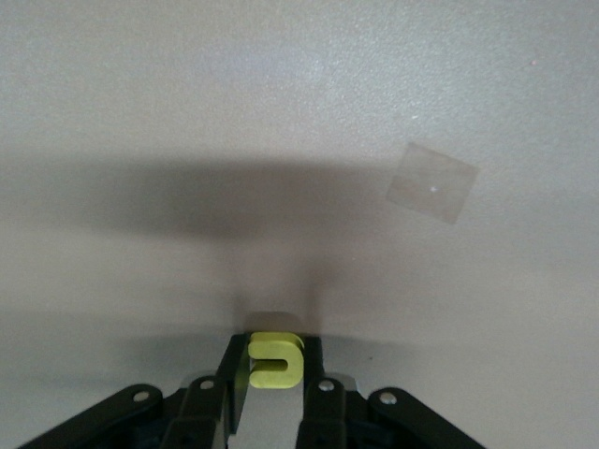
Prompt: If you measured straight from the spot at (233, 229) to the spot at (297, 153) with a ruler, what would you get in centimetres? Digits only.
Response: 4.1

Prompt: If I'm looking through this camera, how far away is the spot at (297, 153) in centimetres? Digits only.
Response: 14.2

Prompt: Please tell me the depth of the spot at (233, 229) as seen from the camera. (in centimetres) Digits only.
Response: 15.1

Prompt: please estimate depth for the spot at (134, 293)
(in centimetres) Digits only.
Response: 15.9

Prompt: distance the spot at (263, 344) and the spot at (134, 293)
(in centimetres) Digits only.
Response: 6.1

Prompt: How far is the spot at (263, 344) from where the picture was taken in centimetres? Digits only.
Response: 15.4

